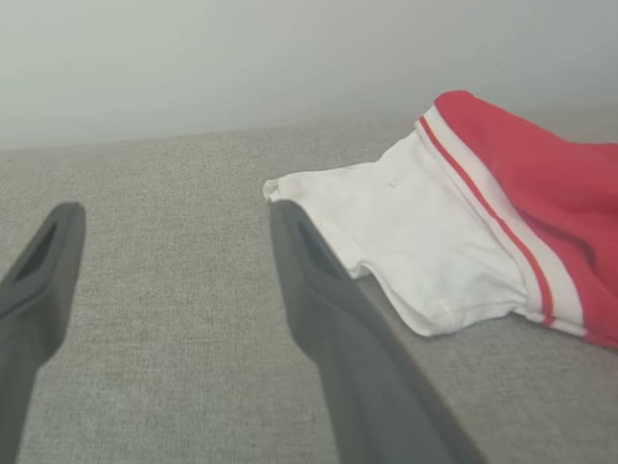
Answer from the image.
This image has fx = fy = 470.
<question>which is deeper the point at (44,160) or the point at (242,428)
A: the point at (44,160)
B: the point at (242,428)</question>
<answer>A</answer>
<question>Tell me the distance between the point at (242,428) and the point at (405,109).
A: 269 mm
B: 494 mm
C: 147 mm</question>
<answer>B</answer>
<question>Of the point at (8,1) and the point at (457,302), which has the smaller depth?
A: the point at (8,1)
B: the point at (457,302)</question>
<answer>B</answer>
<question>The point at (597,100) — depth?
A: 632 mm
B: 1239 mm</question>
<answer>A</answer>
